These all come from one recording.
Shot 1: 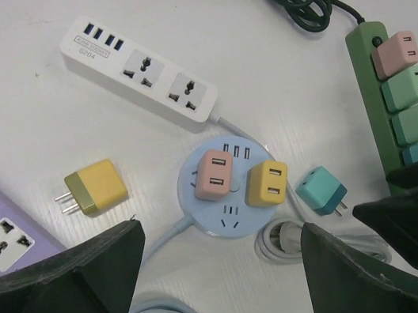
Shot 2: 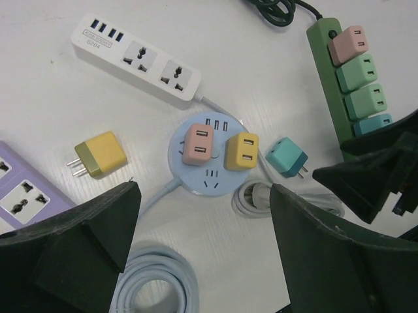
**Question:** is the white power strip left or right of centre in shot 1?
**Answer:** left

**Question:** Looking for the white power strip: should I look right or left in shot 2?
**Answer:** left

